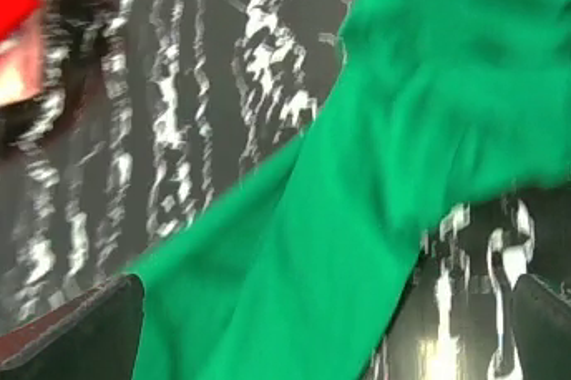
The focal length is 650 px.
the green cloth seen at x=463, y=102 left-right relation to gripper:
Right.
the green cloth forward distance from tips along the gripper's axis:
8.2 inches.
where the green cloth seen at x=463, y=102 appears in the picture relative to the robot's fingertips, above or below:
Above.
